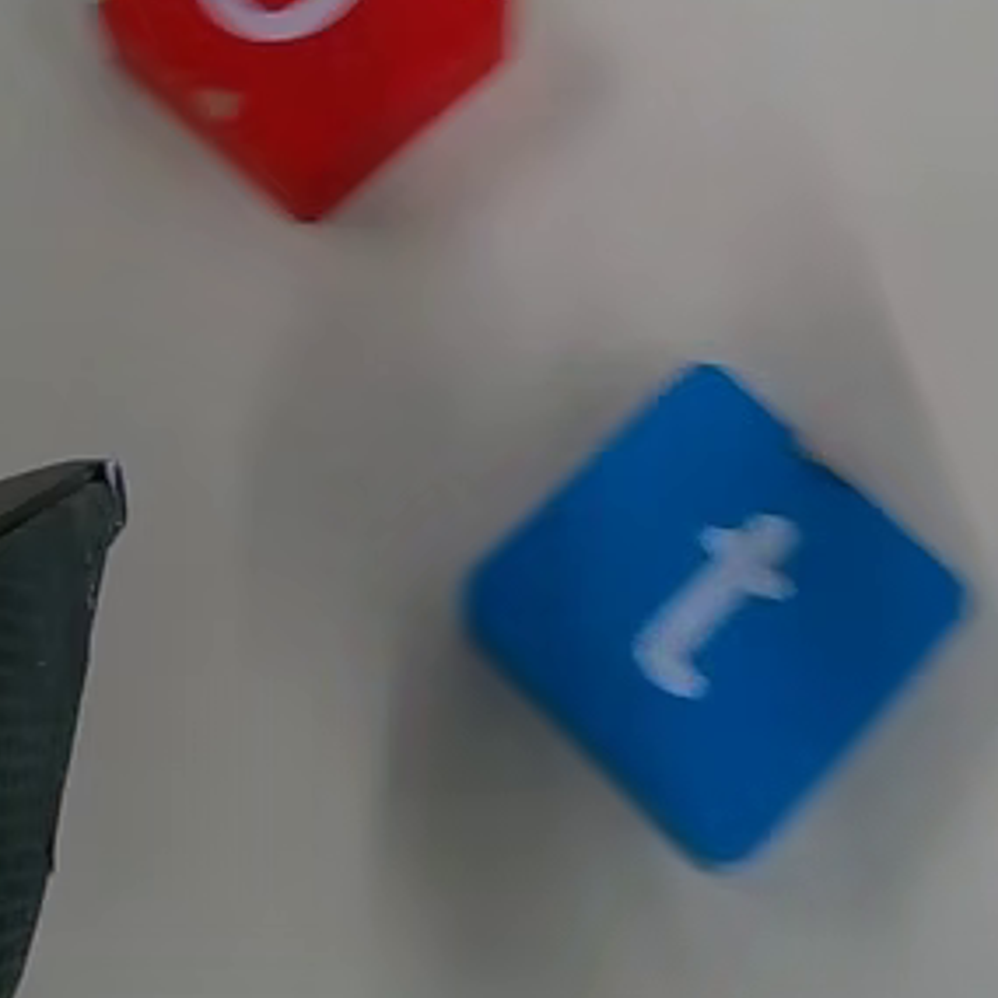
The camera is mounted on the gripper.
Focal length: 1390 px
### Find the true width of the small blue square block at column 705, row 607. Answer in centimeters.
Best guess: 3.2 cm.

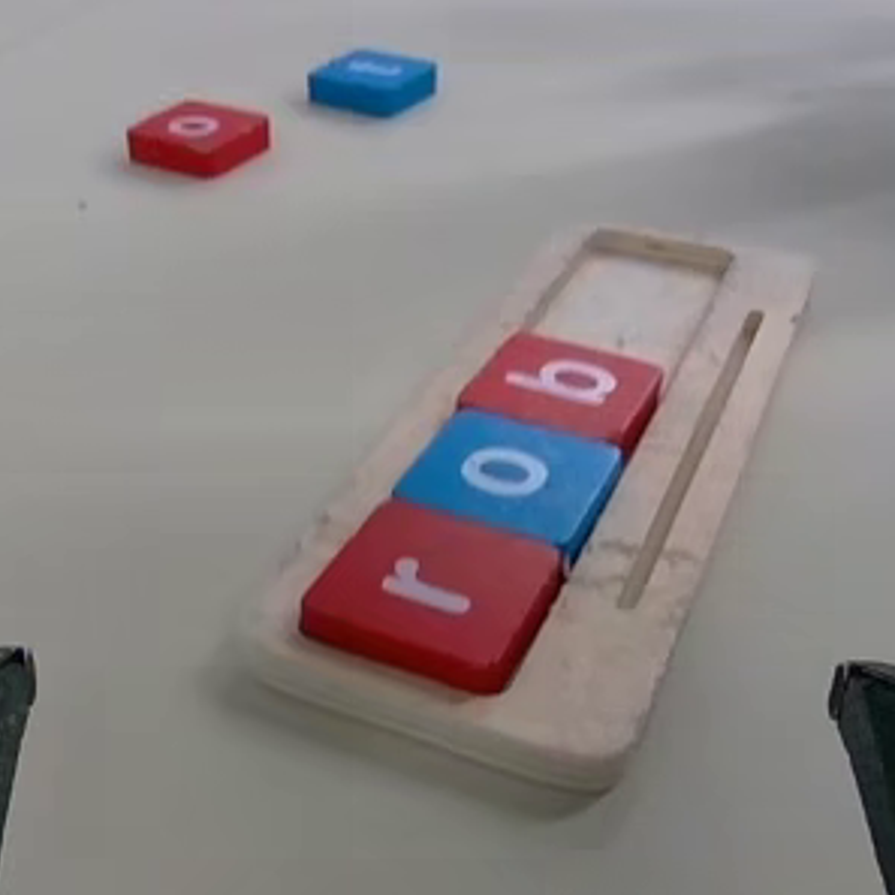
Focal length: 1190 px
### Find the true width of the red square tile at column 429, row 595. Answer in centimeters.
Best guess: 3.3 cm.

